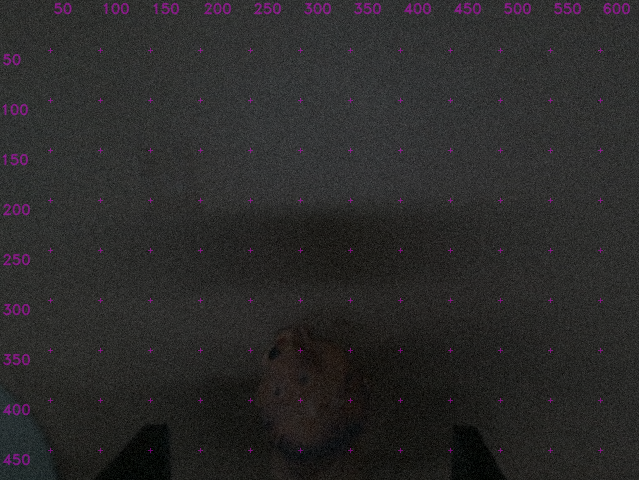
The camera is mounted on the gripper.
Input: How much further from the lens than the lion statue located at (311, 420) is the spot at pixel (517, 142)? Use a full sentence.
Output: Seen from the camera, the spot at pixel (517, 142) lies further off than the lion statue located at (311, 420) by about 5.5 cm.
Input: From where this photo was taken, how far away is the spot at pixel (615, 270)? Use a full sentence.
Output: The picture puts the spot at pixel (615, 270) at a depth of 19.0 cm.
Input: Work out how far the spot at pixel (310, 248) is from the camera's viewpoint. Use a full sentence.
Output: The distance from the camera to the spot at pixel (310, 248) is 19.6 cm.
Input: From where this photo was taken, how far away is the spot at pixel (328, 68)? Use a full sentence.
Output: The picture puts the spot at pixel (328, 68) at a depth of 18.7 cm.
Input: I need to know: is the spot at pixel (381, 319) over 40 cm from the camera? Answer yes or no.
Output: no
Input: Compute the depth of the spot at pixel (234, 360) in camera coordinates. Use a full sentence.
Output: As far as I can tell, the spot at pixel (234, 360) is 20.4 cm from the camera.
